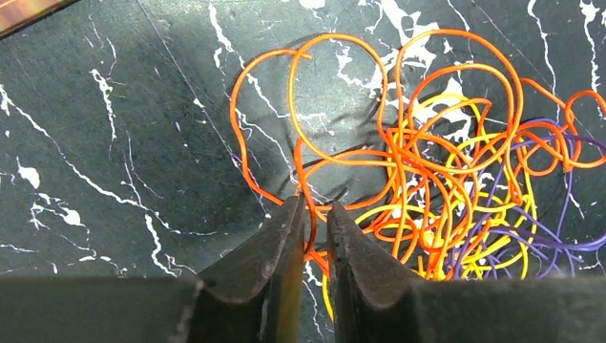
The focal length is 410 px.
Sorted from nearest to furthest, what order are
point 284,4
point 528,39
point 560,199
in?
1. point 284,4
2. point 528,39
3. point 560,199

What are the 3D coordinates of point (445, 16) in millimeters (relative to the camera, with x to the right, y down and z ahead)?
(65, -71, 183)

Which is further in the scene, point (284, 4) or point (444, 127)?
point (444, 127)

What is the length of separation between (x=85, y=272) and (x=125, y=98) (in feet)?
0.252

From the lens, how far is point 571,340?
0.099ft

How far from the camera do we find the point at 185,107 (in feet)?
0.553

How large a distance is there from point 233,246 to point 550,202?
0.584 ft

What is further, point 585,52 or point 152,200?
point 585,52

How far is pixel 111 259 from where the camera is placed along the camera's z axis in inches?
7.08

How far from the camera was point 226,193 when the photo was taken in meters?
0.183

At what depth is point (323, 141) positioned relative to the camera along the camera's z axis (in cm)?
18.7

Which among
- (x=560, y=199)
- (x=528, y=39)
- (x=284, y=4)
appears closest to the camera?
(x=284, y=4)

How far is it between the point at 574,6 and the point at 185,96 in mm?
193

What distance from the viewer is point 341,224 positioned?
114mm

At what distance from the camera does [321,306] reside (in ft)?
0.698

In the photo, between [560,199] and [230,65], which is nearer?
[230,65]

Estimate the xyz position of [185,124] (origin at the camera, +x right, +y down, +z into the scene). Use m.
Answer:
(-0.048, -0.019, 0.170)

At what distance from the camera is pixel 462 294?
33 millimetres

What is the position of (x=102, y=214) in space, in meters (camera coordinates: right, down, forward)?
(-0.083, 0.018, 0.174)

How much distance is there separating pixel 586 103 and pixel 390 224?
12.8 centimetres

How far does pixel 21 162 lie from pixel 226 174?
0.077 meters

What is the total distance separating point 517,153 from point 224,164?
150 mm

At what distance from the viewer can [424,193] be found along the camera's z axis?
8.13 inches
